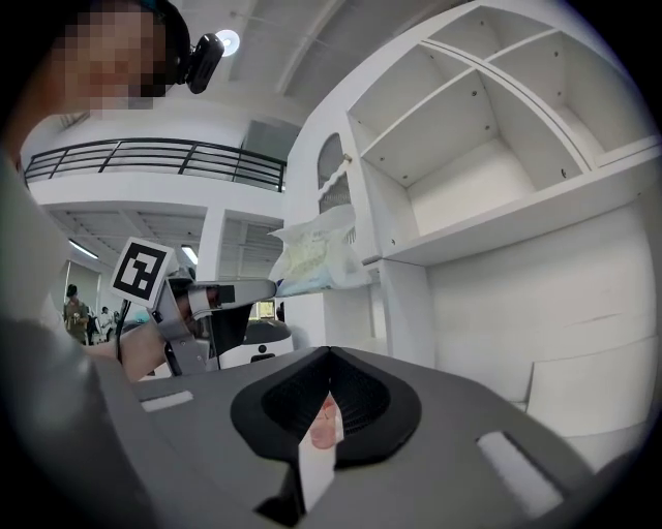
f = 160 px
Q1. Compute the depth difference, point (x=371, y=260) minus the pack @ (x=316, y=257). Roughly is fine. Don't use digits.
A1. one hundred seventy-eight millimetres

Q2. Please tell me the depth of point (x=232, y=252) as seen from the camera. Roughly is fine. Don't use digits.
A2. three thousand ninety-six millimetres

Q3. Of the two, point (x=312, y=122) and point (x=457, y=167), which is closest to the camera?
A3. point (x=457, y=167)

